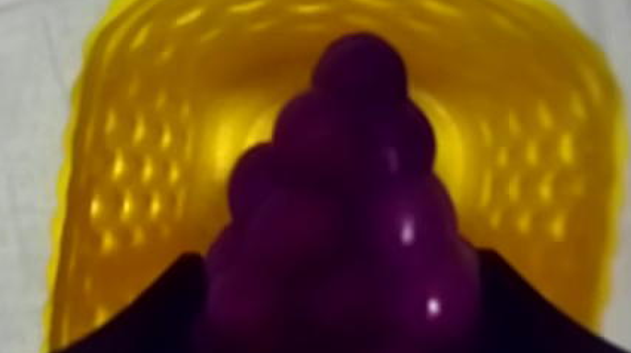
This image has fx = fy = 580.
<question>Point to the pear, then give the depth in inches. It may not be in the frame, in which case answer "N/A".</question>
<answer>N/A</answer>
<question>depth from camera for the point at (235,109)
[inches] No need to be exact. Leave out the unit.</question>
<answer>10</answer>
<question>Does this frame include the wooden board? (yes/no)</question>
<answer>No.</answer>
